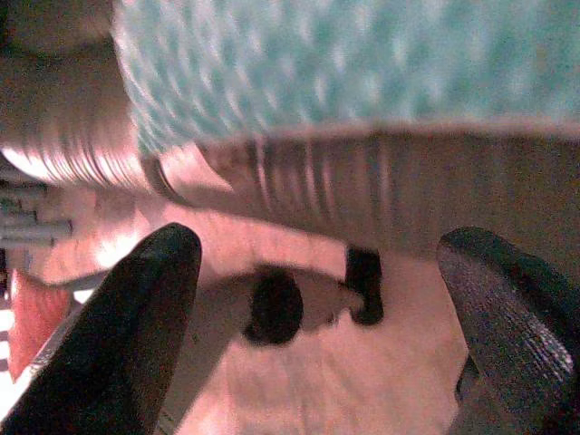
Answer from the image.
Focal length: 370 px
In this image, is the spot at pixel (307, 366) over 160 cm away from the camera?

No

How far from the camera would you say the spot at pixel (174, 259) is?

8.1 cm

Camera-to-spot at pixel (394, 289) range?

69.8 cm

